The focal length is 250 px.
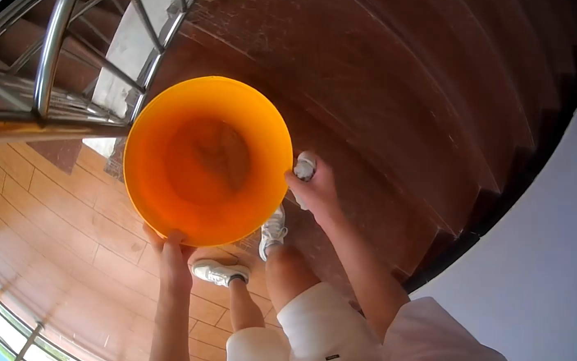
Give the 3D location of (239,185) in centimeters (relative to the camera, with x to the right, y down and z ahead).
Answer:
(-15.9, 1.5, 80.8)

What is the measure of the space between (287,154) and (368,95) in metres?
0.52

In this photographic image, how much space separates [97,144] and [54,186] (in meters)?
0.49

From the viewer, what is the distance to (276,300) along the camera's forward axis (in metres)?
0.54

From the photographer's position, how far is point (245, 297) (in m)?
0.99

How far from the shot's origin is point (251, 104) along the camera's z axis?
1.472 ft

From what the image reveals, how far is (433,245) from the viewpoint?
1297mm

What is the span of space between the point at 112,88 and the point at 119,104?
0.233 ft

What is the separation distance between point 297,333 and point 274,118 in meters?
0.47

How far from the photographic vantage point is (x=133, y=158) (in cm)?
39.8

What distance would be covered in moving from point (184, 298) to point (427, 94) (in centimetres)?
102.3

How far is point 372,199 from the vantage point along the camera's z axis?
1.08 meters

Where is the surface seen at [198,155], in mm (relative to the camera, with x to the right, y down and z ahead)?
(-280, -80, 753)

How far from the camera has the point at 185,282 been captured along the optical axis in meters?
0.38

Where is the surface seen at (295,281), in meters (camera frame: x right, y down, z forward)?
(0.018, 0.220, 0.524)

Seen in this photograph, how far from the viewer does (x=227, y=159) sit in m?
0.76

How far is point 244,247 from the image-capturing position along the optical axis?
44.30 inches
